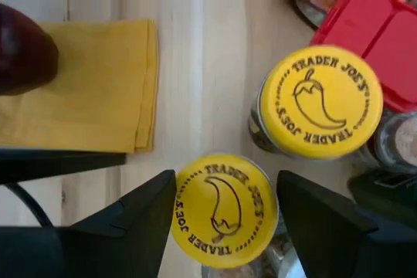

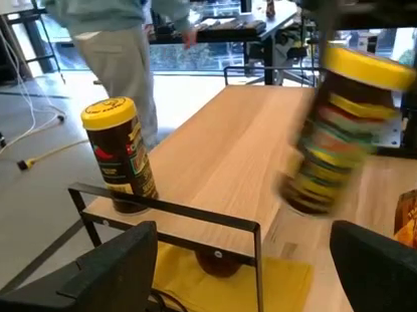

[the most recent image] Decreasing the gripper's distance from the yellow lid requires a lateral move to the left.
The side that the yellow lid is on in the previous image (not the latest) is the right.
